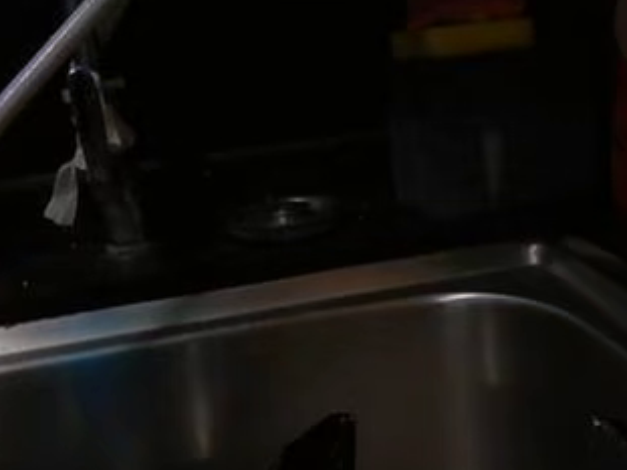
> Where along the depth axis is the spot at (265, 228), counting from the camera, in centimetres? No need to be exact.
52
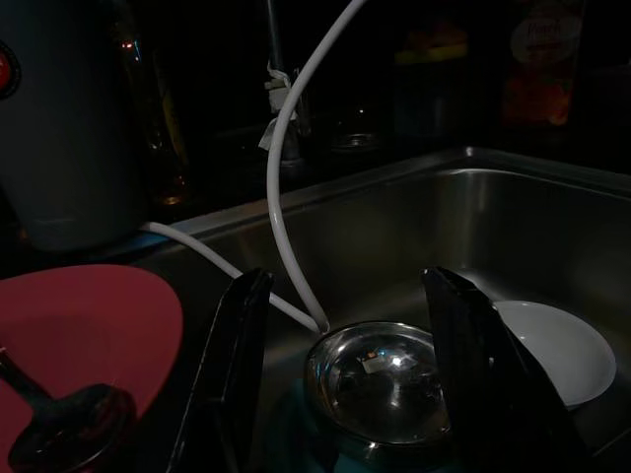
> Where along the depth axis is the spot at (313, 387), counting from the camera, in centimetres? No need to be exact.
37
